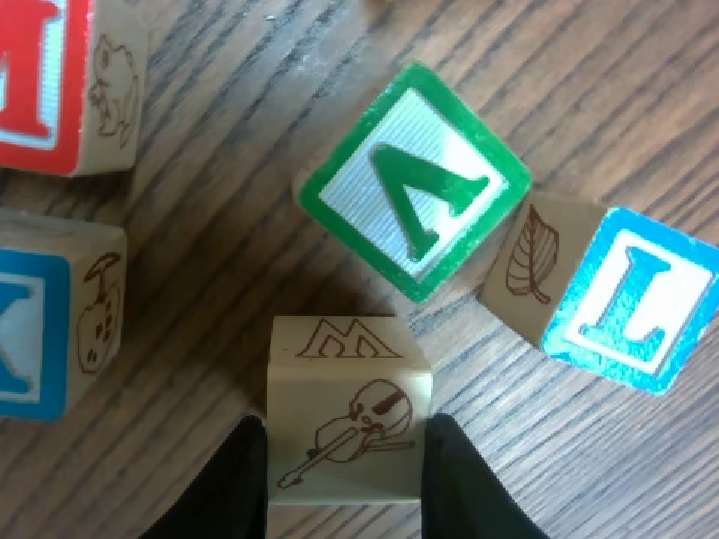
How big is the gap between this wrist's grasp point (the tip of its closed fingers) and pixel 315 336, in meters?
0.02

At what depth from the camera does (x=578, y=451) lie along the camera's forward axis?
135 millimetres

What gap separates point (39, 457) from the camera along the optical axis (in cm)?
11.4

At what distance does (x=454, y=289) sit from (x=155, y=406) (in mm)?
77

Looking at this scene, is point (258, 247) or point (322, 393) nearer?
point (322, 393)

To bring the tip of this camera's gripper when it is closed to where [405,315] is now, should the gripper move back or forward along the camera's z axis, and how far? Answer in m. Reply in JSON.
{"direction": "forward", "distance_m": 0.023}

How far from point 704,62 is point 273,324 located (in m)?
0.11

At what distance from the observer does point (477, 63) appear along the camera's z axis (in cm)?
10.6

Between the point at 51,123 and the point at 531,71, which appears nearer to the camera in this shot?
the point at 51,123

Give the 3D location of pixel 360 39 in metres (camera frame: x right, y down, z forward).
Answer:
(0.000, -0.048, 0.102)

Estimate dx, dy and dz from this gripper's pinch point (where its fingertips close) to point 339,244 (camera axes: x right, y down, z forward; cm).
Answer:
(0.1, -4.0, 1.7)

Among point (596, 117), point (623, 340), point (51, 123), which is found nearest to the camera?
point (51, 123)

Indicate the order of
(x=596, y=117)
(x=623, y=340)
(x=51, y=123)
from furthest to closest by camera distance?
(x=596, y=117) > (x=623, y=340) > (x=51, y=123)

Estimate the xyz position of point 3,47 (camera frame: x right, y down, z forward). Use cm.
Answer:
(-5.1, -3.2, 6.7)

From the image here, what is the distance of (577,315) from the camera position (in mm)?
90

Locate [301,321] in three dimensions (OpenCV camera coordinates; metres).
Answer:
(-0.013, 0.012, 0.109)

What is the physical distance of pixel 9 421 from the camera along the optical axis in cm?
11.1

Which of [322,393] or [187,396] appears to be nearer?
[322,393]

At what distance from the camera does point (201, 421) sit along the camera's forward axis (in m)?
0.12

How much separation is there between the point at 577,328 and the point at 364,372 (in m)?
0.04

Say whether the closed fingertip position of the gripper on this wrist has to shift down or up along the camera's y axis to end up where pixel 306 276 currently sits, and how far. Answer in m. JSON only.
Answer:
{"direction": "up", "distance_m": 0.032}

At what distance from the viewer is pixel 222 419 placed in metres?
0.12

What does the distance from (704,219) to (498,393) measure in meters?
0.07

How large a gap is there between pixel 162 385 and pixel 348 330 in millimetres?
48

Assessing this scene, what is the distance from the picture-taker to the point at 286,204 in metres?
0.11

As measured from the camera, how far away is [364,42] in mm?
102

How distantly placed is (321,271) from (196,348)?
34 millimetres
